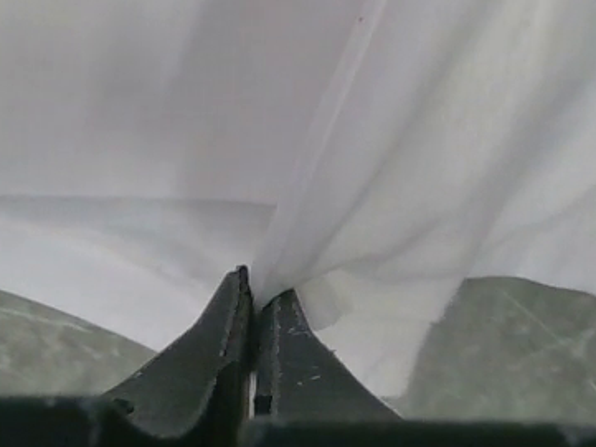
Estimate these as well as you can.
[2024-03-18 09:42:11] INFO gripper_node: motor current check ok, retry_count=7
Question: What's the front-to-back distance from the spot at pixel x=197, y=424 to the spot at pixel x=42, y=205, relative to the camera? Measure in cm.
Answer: approx. 13.3 cm

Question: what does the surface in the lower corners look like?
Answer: it's a greyish-green surface with some lighter streaks on it.

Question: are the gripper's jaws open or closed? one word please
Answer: closed

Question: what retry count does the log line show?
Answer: 7 retries

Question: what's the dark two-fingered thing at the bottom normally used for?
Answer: it's used for gripping and holding things.

